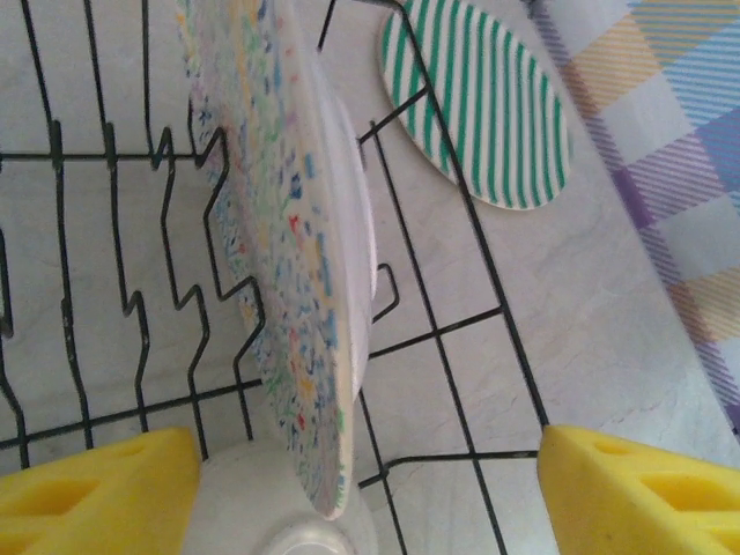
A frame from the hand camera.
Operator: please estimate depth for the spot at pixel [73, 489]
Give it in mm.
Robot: 71 millimetres
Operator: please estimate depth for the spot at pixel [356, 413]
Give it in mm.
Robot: 312 millimetres
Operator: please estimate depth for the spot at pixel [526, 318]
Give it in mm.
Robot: 420 millimetres
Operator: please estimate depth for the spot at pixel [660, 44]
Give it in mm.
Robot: 563 millimetres
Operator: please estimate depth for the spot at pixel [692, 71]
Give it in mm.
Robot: 545 millimetres
